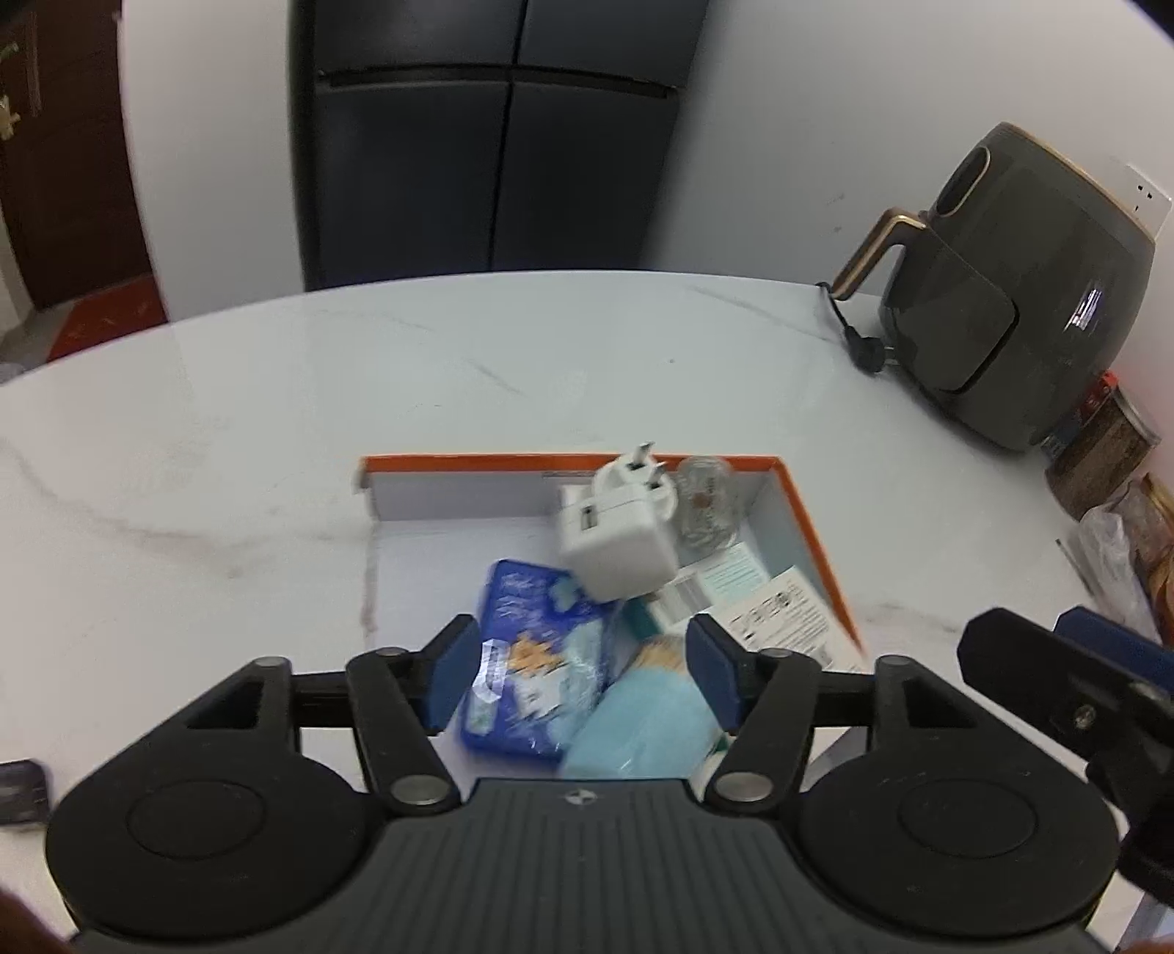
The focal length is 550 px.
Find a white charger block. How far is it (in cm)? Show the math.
Pixel: (617, 548)
Opposite edges: (559, 547), (673, 537)
Size in the image = √((673 − 559)² + (547 − 537)²) = 114 px
Physical size ≈ 4.5 cm
Depth = focal length × physical size / size in the image = 550 × 4.5 / 114 = 21.7 cm
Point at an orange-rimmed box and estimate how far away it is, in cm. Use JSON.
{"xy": [450, 514], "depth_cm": 28.7}
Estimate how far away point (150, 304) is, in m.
1.400
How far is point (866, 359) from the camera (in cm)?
46.9
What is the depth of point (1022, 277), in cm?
33.3
